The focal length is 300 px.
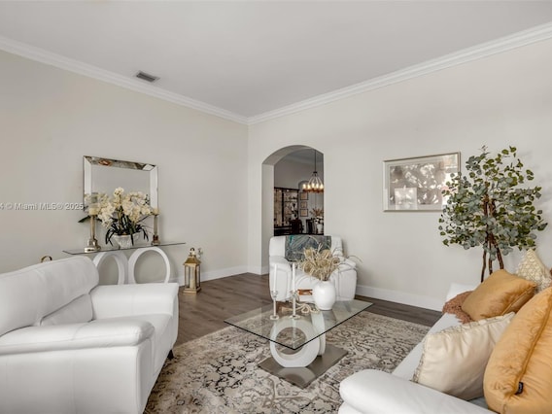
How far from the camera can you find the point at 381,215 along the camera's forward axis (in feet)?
13.3

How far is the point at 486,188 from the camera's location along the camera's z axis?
113 inches

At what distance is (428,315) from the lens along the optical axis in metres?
3.42

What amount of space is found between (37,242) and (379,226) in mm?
4178

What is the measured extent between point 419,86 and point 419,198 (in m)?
1.40

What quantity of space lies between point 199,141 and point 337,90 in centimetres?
234

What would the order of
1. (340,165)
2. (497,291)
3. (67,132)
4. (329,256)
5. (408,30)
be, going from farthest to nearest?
1. (340,165)
2. (67,132)
3. (408,30)
4. (329,256)
5. (497,291)

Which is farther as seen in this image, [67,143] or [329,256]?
[67,143]

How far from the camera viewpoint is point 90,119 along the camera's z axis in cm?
378

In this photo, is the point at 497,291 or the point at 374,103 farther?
the point at 374,103

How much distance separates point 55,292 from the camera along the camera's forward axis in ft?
5.71

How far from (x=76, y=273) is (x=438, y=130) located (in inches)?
155

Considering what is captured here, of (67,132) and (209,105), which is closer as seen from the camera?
(67,132)

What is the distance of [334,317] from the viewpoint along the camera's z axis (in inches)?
87.0

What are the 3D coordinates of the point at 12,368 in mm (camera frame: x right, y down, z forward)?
(-1218, 746, 1354)

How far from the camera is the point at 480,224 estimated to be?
297cm

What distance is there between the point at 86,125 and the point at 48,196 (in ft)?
3.25

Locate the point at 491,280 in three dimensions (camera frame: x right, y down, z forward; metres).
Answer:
(1.48, 0.50, 2.08)

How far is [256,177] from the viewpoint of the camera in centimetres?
568

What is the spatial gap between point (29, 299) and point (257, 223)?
13.9 ft

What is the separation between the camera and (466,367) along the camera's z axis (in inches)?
43.1

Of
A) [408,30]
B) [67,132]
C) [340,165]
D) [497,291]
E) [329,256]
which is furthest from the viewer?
[340,165]

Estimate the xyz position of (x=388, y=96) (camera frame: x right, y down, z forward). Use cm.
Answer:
(150, -148, 403)
